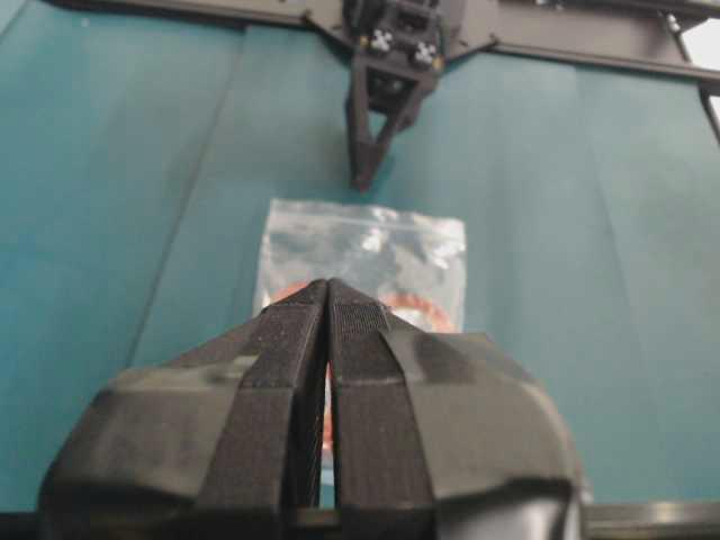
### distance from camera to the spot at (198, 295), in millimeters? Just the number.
482

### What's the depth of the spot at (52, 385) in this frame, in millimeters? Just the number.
424

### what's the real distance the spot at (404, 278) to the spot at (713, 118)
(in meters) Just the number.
0.420

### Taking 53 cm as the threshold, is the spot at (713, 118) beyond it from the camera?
yes

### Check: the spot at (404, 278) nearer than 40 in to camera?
yes

